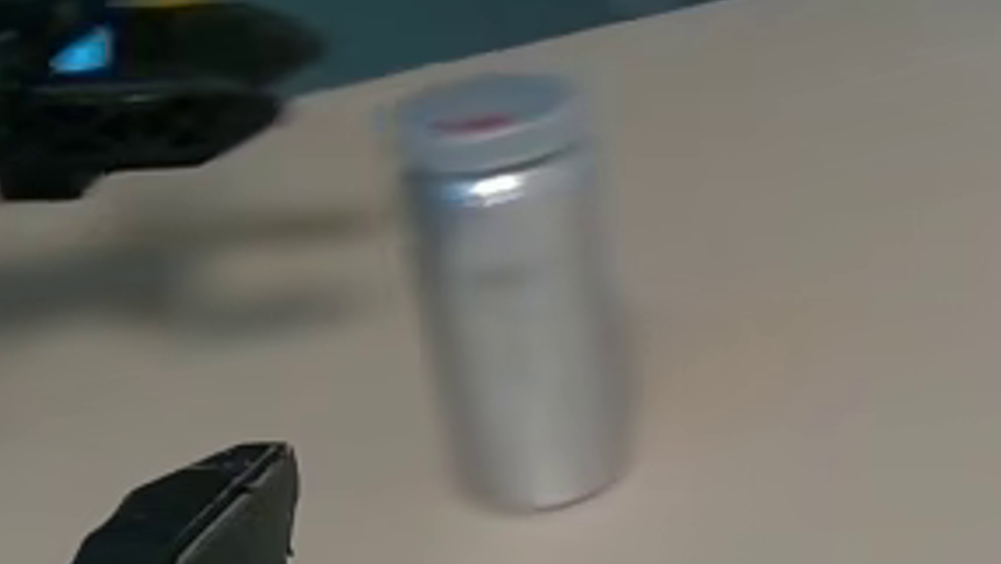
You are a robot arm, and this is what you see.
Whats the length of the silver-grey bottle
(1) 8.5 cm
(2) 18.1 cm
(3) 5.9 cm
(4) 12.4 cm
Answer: 4
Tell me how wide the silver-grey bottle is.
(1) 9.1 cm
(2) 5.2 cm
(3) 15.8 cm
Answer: 2
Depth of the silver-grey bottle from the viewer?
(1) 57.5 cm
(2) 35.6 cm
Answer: 2
